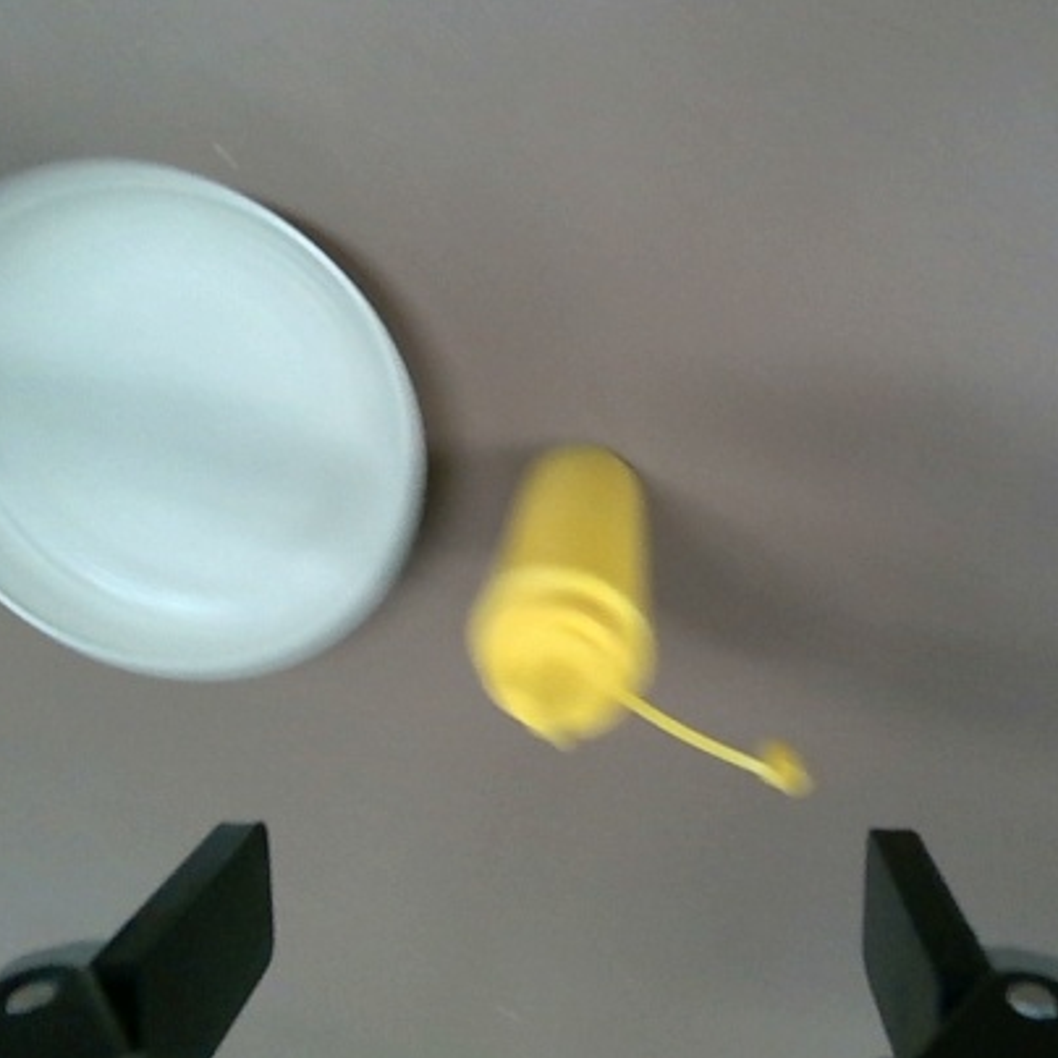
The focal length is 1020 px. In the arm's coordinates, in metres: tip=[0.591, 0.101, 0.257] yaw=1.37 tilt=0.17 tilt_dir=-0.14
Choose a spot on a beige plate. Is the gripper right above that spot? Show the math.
Beige plate: at (150, 412)
Going straight down, the gripper lands at: (603, 460)
Gap right in the picture ≈ -0.177 m
Gap up in the picture ≈ 0.021 m
Picture right, in the arm's axes = (cos(yaw), sin(yaw)) = (cos(1.37), sin(1.37)) = (0.199, 0.980)
Picture up, in the arm's axes = (-sin(yaw), cos(yaw)) = (-0.980, 0.199)
Move = gap right × picture right + gap up × picture up = -0.177 × (0.199, 0.980) + 0.021 × (-0.980, 0.199) = (-0.056, -0.169) m
Target = tip + move = (0.591, 0.101) + (-0.056, -0.169) = (0.535, -0.068) m
Distance to move = √((-0.056)² + (-0.169)²) = 0.178 m
Lined up (within 0.02 m)? 0.178 ≥ 0.02, so no
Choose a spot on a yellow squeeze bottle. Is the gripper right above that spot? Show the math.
Yellow squeeze bottle: at (564, 587)
Going straight down, the gripper lands at: (603, 460)
Gap right in the picture ≈ -0.011 m
Gap up in the picture ≈ -0.013 m
Picture right, in the arm's axes = (cos(yaw), sin(yaw)) = (cos(1.37), sin(1.37)) = (0.199, 0.980)
Picture up, in the arm's axes = (-sin(yaw), cos(yaw)) = (-0.980, 0.199)
Move = gap right × picture right + gap up × picture up = -0.011 × (0.199, 0.980) + (-0.013) × (-0.980, 0.199) = (0.011, -0.013) m
Target = tip + move = (0.591, 0.101) + (0.011, -0.013) = (0.602, 0.088) m
Distance to move = √(0.011² + (-0.013)²) = 0.017 m
Lined up (within 0.02 m)? 0.017 < 0.02, so yes
